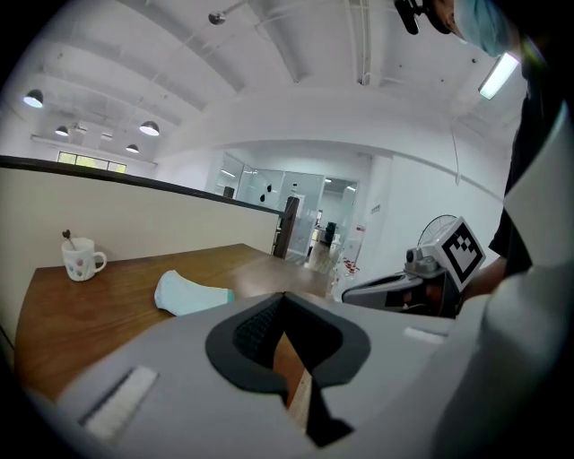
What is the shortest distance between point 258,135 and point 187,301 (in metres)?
2.608

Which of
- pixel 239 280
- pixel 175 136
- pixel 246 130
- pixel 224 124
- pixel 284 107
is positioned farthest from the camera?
pixel 175 136

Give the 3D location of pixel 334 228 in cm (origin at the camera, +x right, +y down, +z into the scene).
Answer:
(159.2, 5.1, 411.9)

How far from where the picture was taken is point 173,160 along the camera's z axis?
3.344m

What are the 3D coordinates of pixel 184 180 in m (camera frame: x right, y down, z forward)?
(-2.737, -1.268, 3.129)

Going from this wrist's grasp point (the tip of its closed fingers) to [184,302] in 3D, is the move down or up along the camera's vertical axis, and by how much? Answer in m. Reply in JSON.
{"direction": "down", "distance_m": 0.110}

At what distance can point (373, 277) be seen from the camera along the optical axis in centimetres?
147.3

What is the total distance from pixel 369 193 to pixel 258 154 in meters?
3.585

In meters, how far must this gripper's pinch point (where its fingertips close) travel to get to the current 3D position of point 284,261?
0.673

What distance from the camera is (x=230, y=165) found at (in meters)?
3.737

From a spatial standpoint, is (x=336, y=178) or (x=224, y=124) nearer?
(x=224, y=124)

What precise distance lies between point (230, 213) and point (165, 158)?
5328mm

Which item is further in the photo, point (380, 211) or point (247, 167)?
point (247, 167)

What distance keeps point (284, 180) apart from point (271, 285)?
3900 mm

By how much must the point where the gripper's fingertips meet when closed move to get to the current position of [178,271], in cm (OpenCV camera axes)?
(-36.7, 9.9, 26.8)

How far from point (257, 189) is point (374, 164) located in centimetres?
346.3

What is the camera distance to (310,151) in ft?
11.596

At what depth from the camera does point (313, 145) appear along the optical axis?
1915 mm

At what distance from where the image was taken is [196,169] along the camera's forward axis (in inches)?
115.97

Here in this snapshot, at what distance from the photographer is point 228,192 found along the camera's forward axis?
2442 mm

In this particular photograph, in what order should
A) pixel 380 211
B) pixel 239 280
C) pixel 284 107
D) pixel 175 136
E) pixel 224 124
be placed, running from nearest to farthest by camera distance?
pixel 239 280
pixel 380 211
pixel 284 107
pixel 224 124
pixel 175 136

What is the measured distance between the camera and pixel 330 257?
395.1 centimetres

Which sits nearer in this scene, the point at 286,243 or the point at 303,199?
the point at 286,243

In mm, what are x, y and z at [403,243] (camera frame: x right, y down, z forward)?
(1464, 207, 1335)

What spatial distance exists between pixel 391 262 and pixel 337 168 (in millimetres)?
2804

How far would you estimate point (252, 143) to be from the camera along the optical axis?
91.17 inches

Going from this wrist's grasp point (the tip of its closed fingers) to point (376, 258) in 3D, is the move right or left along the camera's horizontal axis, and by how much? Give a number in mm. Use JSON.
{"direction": "right", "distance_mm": 1144}
